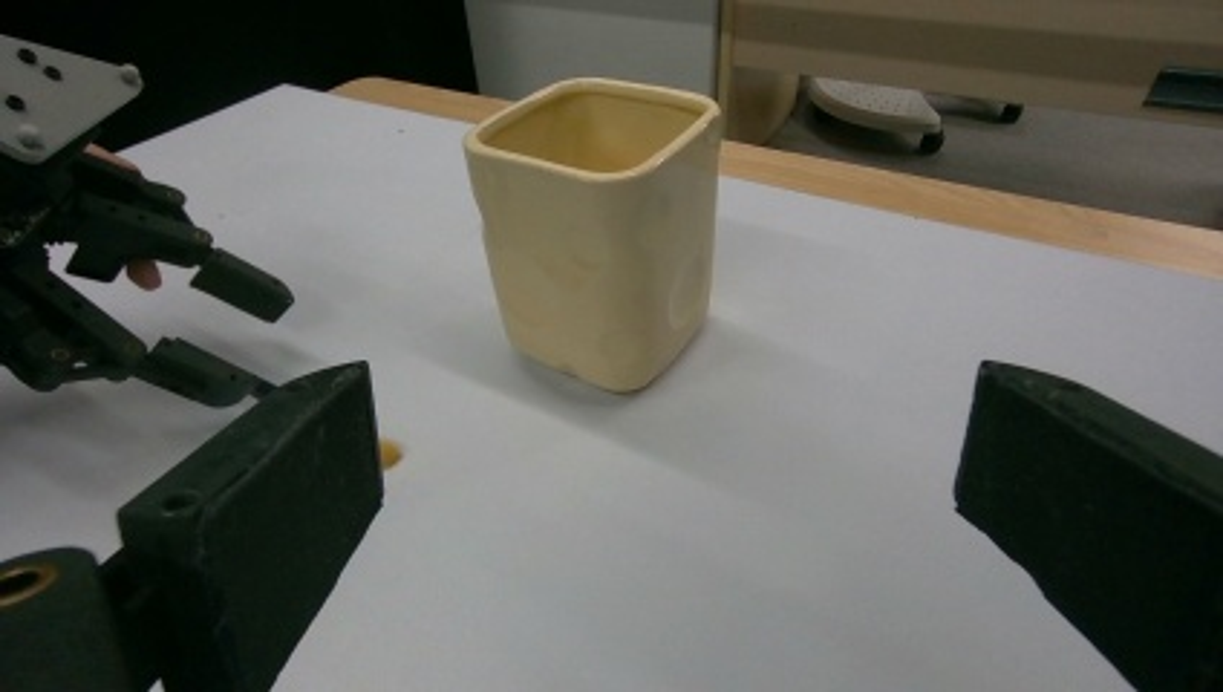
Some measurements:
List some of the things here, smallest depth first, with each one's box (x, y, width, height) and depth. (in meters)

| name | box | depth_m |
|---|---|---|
| cream ceramic cup | [464, 78, 257, 314] | 0.211 |
| small orange object | [378, 438, 26, 32] | 0.263 |
| office chair | [802, 78, 222, 78] | 1.720 |

